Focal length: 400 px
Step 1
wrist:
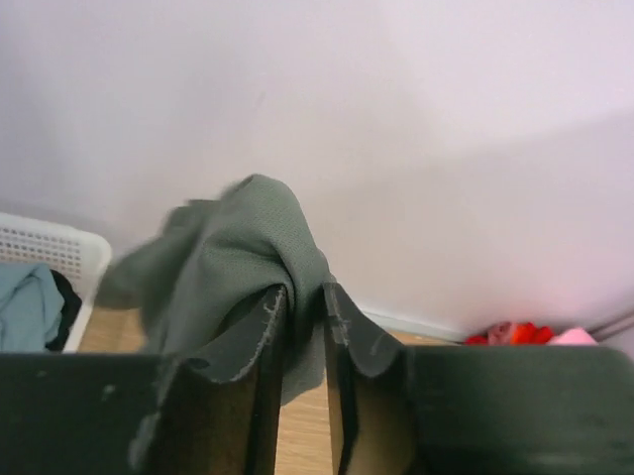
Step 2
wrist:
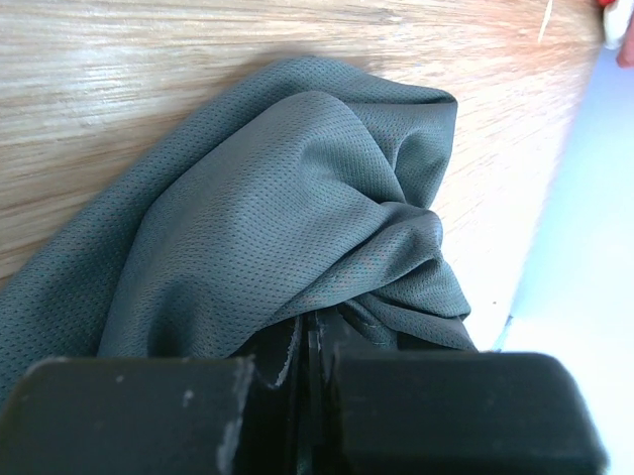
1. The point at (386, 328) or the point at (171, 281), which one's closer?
the point at (171, 281)
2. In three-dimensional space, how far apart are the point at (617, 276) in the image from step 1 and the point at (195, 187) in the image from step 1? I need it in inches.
28.1 inches
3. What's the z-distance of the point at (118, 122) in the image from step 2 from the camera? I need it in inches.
3.6 inches
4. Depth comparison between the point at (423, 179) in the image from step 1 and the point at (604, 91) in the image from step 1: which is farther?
the point at (423, 179) in the image from step 1
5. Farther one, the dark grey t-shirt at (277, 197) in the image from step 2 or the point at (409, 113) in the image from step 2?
the point at (409, 113) in the image from step 2
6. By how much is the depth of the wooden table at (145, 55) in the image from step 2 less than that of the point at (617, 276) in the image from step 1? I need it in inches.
23.2 inches
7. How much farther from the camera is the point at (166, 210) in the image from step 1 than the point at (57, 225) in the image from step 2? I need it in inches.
19.4 inches
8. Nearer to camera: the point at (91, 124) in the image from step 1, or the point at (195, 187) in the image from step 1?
the point at (91, 124) in the image from step 1
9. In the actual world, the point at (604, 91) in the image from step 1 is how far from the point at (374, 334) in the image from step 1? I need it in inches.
18.4 inches
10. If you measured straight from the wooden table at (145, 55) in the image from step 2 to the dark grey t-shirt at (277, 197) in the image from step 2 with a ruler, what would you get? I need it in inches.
1.7 inches
